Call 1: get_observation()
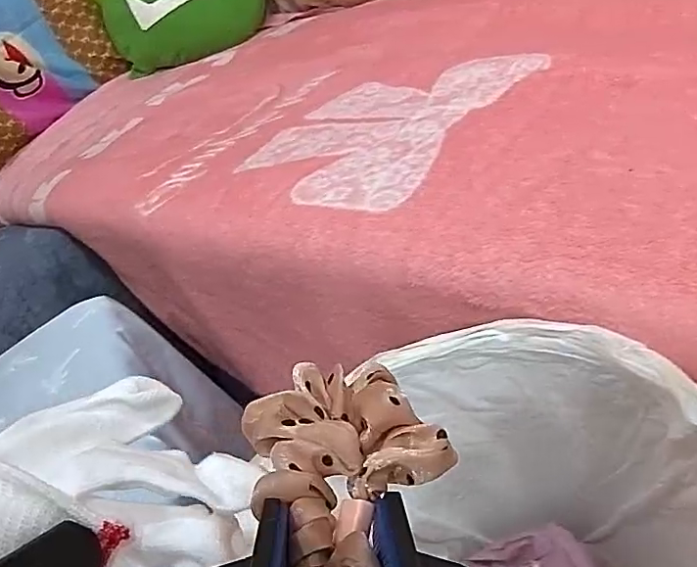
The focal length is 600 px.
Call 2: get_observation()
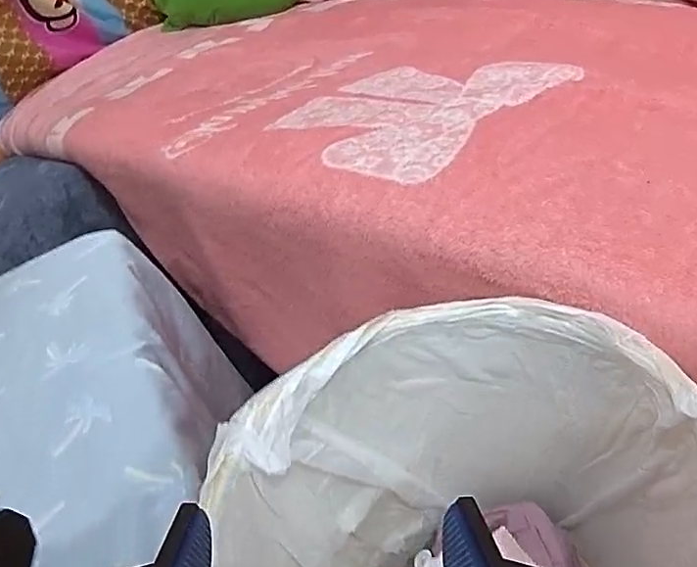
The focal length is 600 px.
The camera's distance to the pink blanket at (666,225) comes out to 322 mm.
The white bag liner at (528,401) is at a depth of 349 mm.
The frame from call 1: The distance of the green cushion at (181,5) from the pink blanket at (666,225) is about 1132 mm.
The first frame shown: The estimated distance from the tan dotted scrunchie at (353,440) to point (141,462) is 66 mm.
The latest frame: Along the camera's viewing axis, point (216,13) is 1179 mm out.
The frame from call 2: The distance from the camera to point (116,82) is 953 mm.
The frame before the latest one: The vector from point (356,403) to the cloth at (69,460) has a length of 83 mm.
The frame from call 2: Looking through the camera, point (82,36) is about 1115 mm away.
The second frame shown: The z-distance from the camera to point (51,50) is 1070 mm.
